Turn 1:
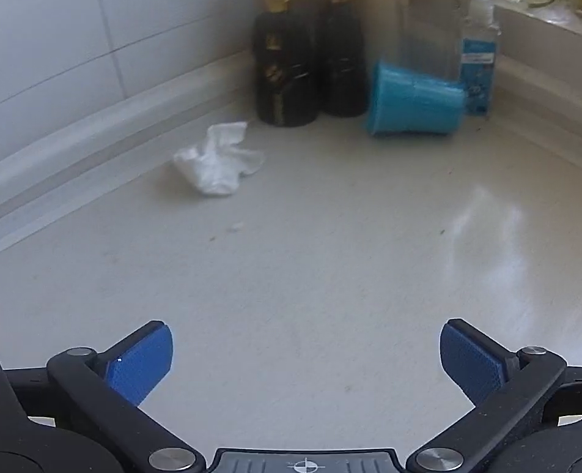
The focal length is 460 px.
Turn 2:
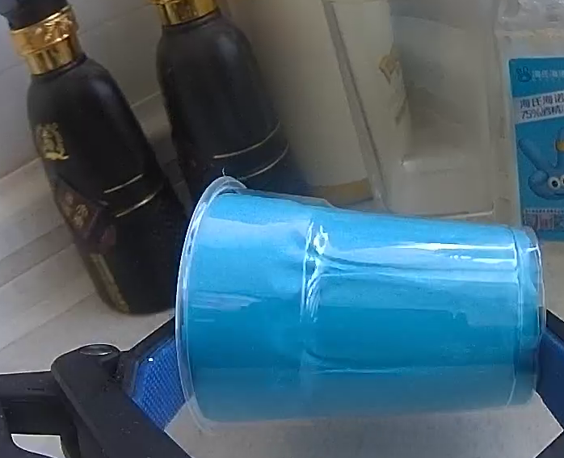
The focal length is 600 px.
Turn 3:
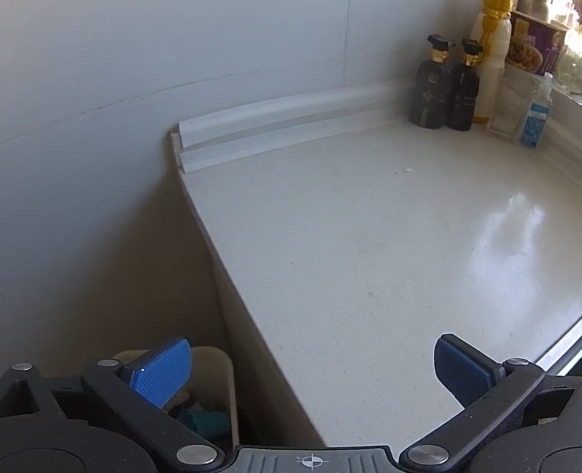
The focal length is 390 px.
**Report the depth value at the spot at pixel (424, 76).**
Maybe 55.2 centimetres.

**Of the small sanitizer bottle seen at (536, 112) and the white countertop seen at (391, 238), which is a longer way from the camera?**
The small sanitizer bottle, it's more distant.

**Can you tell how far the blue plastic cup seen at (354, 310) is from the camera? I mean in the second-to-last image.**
That's 10.5 centimetres.

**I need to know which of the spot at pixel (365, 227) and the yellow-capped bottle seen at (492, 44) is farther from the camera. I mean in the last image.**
Farther: the yellow-capped bottle seen at (492, 44)

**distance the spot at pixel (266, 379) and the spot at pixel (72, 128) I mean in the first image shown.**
It comes to 27.2 centimetres.

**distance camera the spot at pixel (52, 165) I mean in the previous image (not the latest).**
The spot at pixel (52, 165) sits about 22.9 centimetres away.

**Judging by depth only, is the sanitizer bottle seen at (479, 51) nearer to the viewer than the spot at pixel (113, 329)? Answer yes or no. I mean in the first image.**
no

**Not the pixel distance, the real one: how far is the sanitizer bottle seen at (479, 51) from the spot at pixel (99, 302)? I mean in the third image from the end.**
My estimate is 37.7 centimetres.

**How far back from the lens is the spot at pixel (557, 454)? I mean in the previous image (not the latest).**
It's 6.2 centimetres away.

